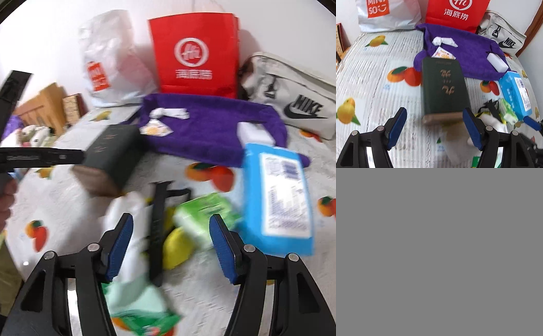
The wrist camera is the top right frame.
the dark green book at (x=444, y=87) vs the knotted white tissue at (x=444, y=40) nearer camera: The dark green book
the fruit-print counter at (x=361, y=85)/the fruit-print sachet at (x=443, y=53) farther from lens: The fruit-print sachet
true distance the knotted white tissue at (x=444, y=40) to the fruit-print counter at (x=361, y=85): 28 cm
